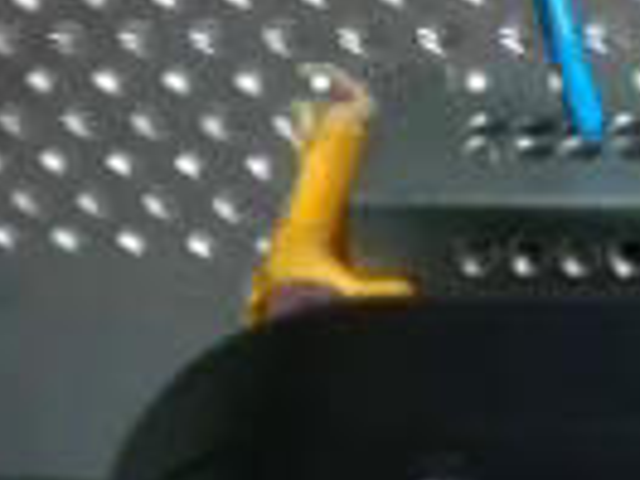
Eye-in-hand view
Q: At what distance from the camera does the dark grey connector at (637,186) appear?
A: 4.6 inches
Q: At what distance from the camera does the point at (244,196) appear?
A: 14.5 inches
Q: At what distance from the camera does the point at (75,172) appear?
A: 15.4 inches
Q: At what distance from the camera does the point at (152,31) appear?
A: 14.5 inches
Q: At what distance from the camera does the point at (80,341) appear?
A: 15.8 inches
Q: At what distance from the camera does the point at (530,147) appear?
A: 4.9 inches
